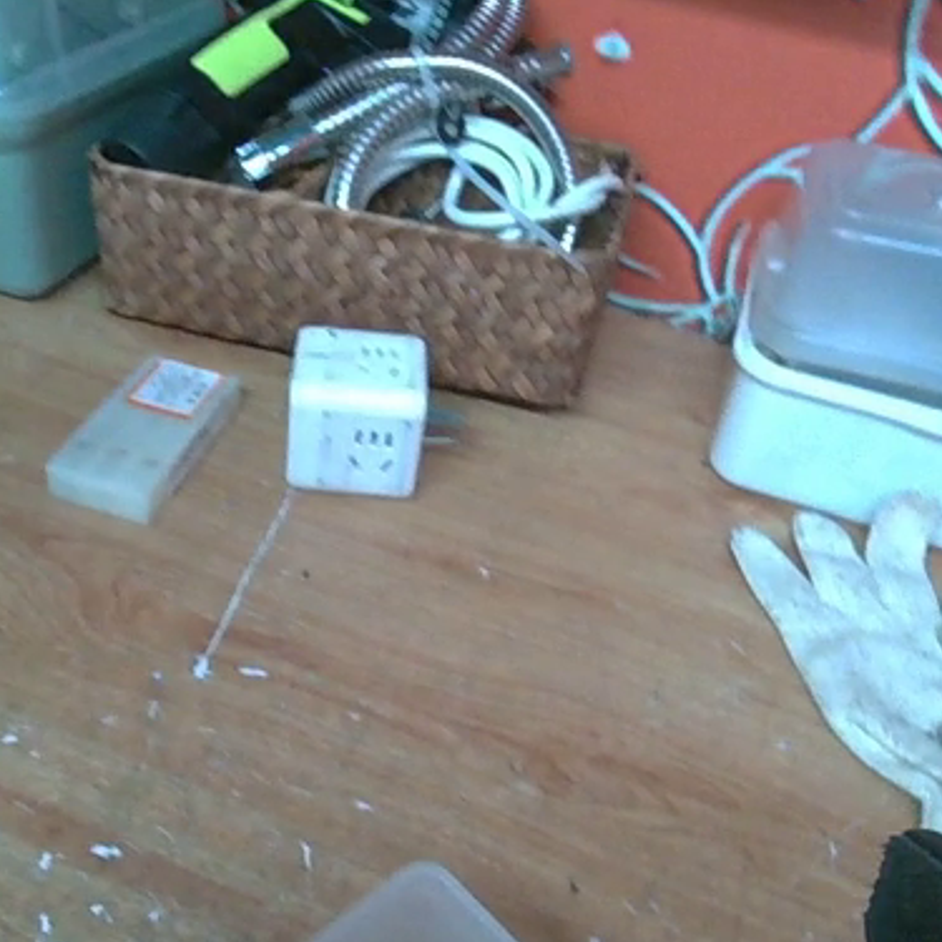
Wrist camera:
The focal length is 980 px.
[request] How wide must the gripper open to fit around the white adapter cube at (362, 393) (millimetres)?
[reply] Around 56 mm
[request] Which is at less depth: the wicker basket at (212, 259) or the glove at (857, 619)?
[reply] The glove
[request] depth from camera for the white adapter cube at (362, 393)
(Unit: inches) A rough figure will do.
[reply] Around 16 in
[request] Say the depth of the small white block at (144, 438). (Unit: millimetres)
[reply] Around 427 mm
